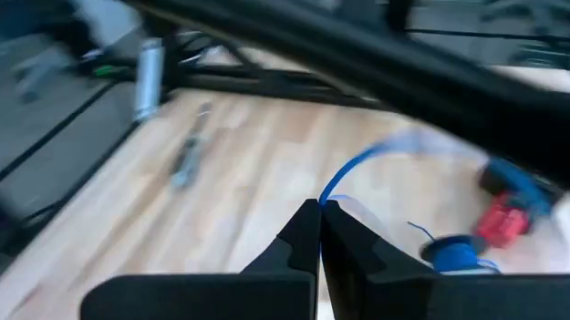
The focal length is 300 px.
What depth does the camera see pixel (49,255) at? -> 38.6 cm.
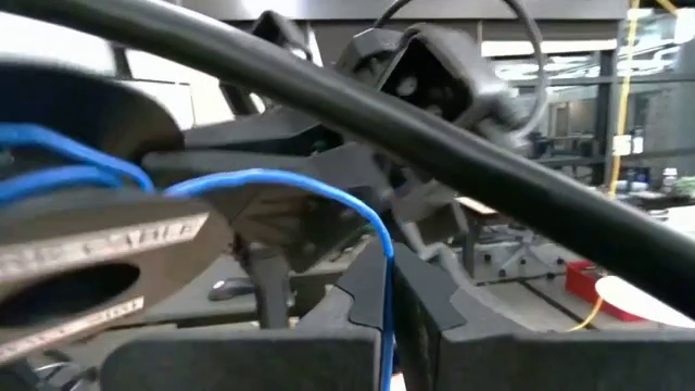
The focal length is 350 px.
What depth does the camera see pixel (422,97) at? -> 16.5 cm.
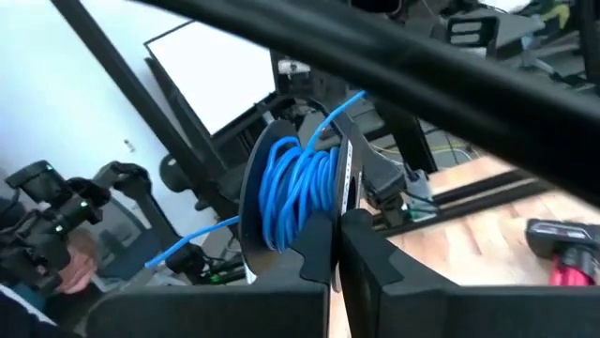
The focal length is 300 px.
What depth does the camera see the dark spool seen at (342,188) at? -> 10.3 cm.
